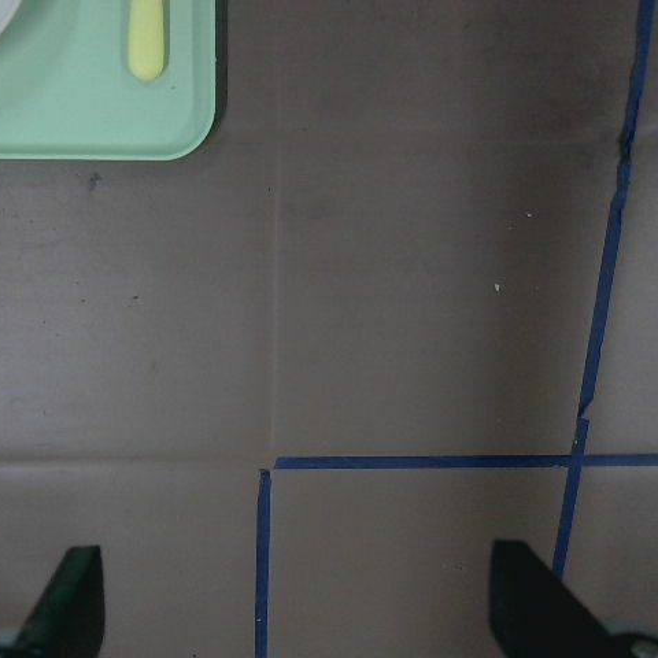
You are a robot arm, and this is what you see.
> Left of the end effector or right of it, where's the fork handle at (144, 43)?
left
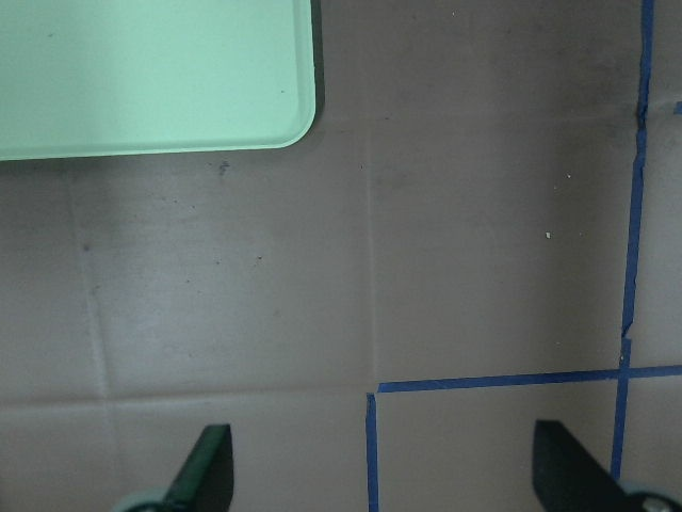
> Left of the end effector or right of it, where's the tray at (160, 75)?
left
